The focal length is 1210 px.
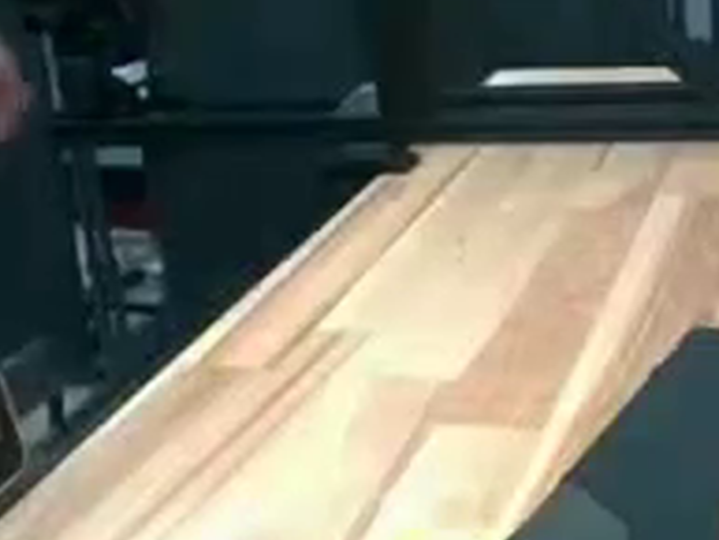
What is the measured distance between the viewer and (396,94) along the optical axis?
0.814 meters

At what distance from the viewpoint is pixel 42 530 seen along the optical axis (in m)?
0.462

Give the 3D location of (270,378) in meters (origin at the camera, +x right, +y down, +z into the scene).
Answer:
(-0.035, 0.045, 0.542)

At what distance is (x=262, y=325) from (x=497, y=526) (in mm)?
208

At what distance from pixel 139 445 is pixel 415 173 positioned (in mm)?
312

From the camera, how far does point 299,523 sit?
17.18 inches

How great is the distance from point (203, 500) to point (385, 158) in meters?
0.363

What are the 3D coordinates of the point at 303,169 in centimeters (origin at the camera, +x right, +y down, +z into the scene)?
(-3.6, -7.1, 87.3)

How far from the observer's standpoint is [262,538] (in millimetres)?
434

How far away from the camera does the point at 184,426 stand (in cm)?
51.7

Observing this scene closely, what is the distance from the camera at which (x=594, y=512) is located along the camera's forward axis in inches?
2.75

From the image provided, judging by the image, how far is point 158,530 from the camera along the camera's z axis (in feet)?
1.479

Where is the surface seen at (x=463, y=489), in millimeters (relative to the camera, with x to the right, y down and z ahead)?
(38, 77, 436)

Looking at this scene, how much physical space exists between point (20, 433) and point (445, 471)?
0.528ft

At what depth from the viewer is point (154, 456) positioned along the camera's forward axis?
0.499m

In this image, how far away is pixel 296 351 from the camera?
1.841 feet
